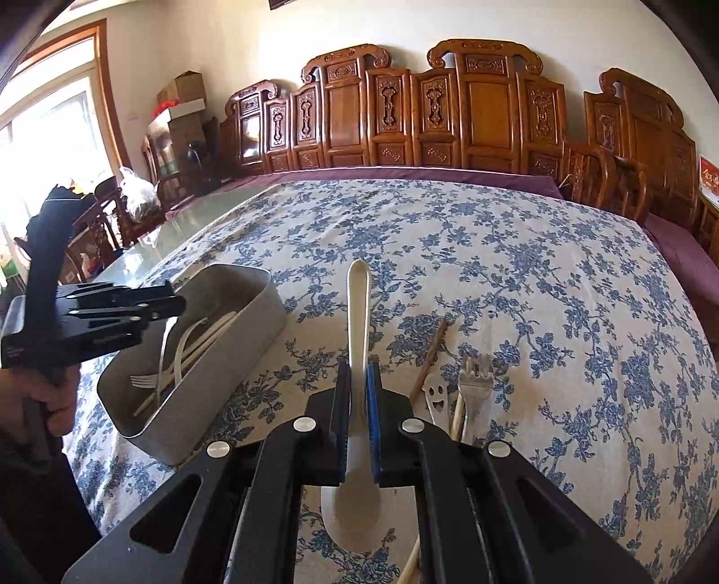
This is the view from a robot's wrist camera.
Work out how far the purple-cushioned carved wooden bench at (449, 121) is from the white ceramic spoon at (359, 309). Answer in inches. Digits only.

48.0

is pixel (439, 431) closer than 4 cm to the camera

no

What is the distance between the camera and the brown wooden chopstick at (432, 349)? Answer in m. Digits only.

0.227

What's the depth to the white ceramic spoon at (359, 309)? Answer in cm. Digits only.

14.6

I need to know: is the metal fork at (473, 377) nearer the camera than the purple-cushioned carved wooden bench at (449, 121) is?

yes

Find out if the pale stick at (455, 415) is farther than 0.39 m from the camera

no

